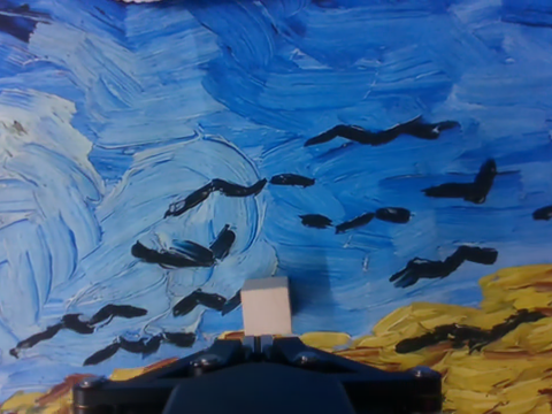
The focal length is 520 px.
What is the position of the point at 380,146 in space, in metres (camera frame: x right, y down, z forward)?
(0.068, -0.039, 0.338)

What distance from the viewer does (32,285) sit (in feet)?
1.163

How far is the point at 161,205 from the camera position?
0.347m

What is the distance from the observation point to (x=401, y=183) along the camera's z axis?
1.116ft

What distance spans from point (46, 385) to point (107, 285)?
0.278ft

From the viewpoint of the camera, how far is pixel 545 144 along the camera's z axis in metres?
0.335

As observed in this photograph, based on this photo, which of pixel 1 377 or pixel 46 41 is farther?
pixel 1 377

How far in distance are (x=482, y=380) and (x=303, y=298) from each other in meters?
0.132

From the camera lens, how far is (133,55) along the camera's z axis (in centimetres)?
33.6

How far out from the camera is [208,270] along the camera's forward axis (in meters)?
0.350

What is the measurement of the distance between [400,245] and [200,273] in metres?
0.135

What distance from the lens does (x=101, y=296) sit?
0.355m

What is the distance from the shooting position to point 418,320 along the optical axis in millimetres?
349

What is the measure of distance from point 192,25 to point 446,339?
0.870 feet

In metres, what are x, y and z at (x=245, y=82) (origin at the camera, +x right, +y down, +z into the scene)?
(-0.020, -0.081, 0.336)

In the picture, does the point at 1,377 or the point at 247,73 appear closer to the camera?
the point at 247,73

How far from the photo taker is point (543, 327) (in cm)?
34.8

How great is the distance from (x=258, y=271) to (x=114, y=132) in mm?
133

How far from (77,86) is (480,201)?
0.273 m

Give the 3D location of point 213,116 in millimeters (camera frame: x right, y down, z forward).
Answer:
(-41, -59, 339)
